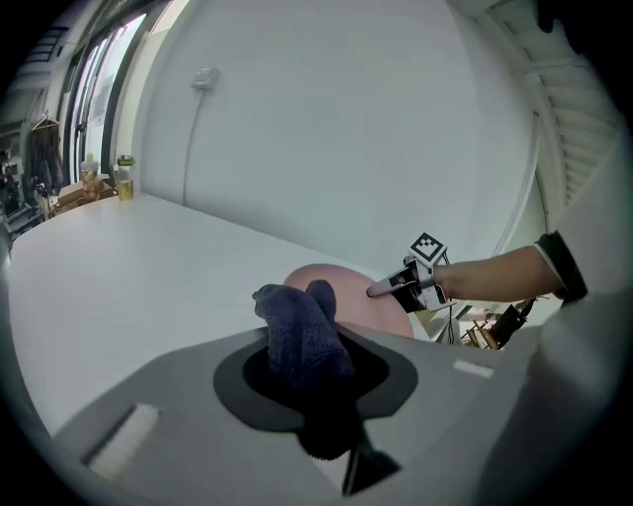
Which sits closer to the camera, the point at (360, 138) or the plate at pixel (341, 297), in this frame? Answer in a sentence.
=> Between the point at (360, 138) and the plate at pixel (341, 297), the one more in the foreground is the plate at pixel (341, 297).
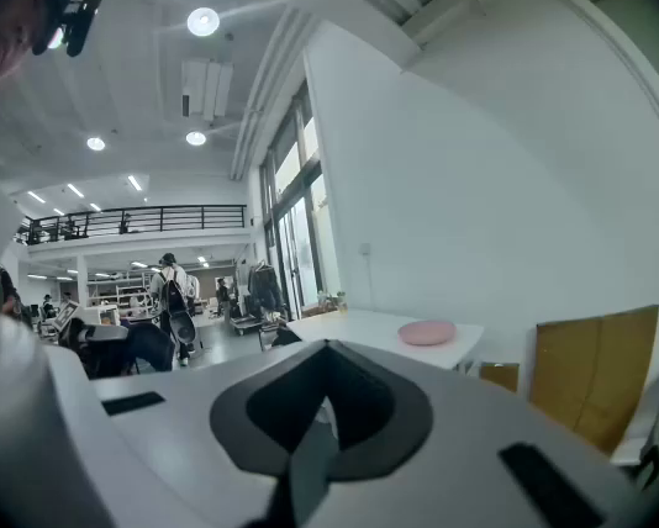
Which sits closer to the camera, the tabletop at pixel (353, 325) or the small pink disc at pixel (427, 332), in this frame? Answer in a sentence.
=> Between the tabletop at pixel (353, 325) and the small pink disc at pixel (427, 332), the one more in the foreground is the small pink disc.
